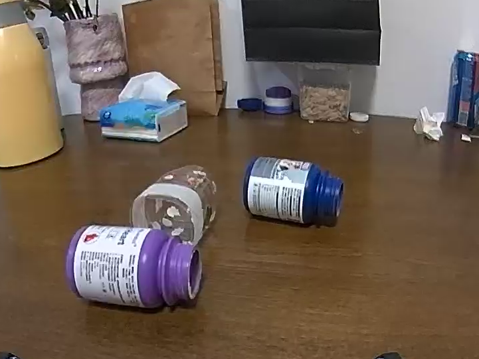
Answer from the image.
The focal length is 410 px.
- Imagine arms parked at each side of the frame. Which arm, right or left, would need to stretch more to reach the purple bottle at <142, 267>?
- right
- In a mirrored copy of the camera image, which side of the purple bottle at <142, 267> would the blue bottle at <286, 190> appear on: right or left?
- left
